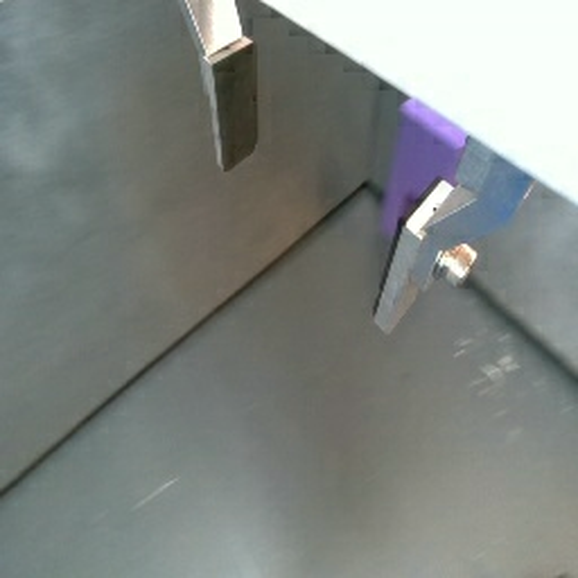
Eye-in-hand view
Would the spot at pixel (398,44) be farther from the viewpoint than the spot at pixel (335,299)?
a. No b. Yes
a. No
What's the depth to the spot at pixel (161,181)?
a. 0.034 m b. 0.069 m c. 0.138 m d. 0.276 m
d. 0.276 m
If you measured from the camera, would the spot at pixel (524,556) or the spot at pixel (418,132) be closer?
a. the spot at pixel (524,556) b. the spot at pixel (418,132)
a. the spot at pixel (524,556)
